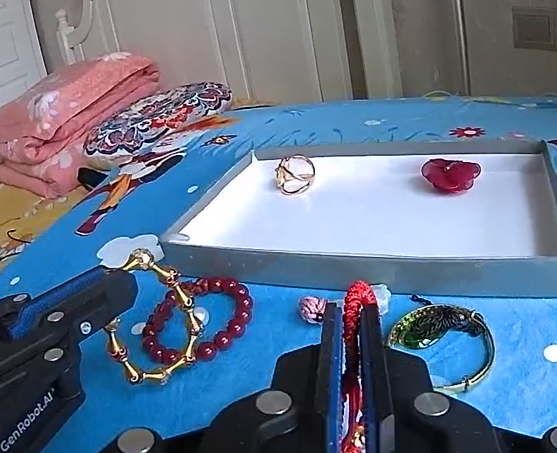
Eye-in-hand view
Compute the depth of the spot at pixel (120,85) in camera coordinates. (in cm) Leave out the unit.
124.5
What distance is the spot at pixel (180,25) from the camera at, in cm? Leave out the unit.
119.5
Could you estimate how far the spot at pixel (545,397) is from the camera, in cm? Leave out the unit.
17.0
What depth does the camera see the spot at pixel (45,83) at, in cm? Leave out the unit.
129.3
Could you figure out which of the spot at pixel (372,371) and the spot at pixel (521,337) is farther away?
spot at pixel (521,337)
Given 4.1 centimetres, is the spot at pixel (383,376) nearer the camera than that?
no
